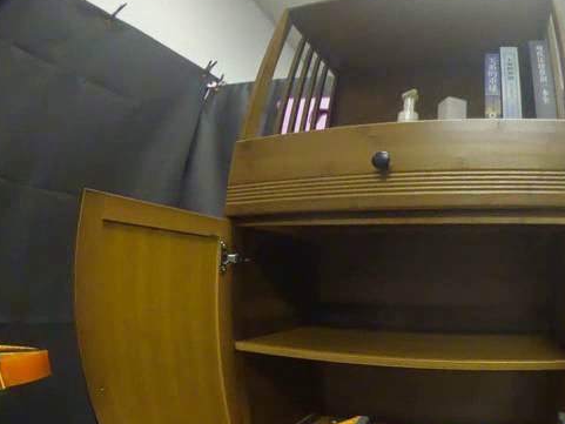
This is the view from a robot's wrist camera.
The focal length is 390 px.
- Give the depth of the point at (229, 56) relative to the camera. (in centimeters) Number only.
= 177.1
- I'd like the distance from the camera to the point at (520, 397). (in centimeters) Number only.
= 62.1
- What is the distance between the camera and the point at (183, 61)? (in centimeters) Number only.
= 146.8
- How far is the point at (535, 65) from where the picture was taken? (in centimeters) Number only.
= 58.8
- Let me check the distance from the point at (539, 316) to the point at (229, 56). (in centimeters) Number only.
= 182.0
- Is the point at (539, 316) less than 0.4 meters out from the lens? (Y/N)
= N
